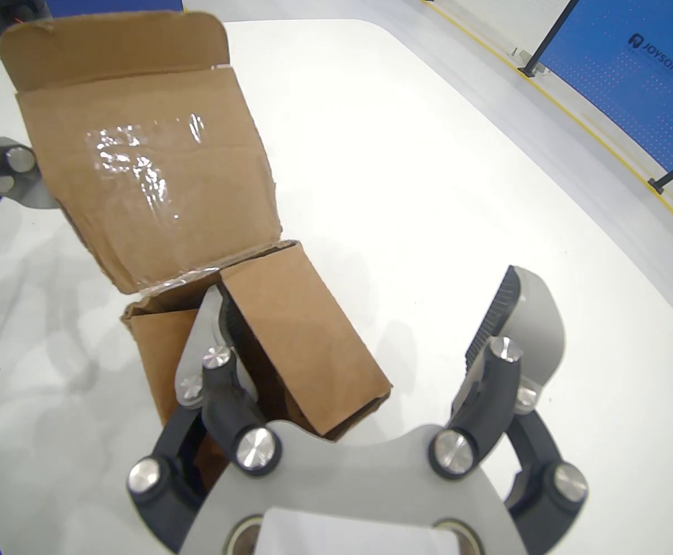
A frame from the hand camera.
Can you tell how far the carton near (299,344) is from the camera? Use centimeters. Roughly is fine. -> 10 cm.
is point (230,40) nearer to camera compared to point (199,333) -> No.
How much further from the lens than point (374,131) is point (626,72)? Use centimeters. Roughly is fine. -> 132 cm.
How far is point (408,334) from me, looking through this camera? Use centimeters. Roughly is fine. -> 21 cm.
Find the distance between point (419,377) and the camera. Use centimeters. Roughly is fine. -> 20 cm.
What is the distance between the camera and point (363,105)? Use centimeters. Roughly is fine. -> 33 cm.
